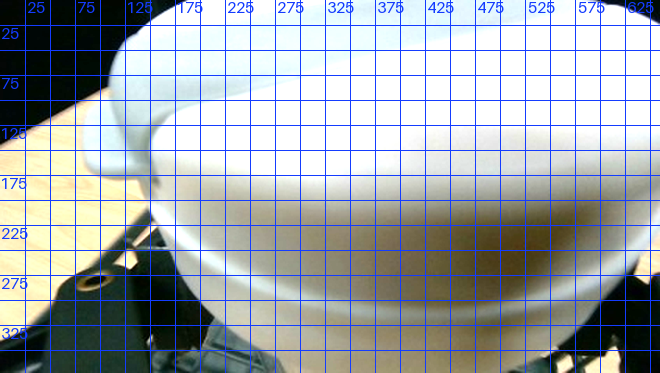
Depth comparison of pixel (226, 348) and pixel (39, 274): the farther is pixel (39, 274).
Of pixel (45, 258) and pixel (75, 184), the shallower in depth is pixel (45, 258).
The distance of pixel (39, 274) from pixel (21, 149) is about 21.0 cm.
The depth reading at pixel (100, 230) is 30.0 cm.
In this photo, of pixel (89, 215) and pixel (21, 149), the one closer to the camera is pixel (89, 215).
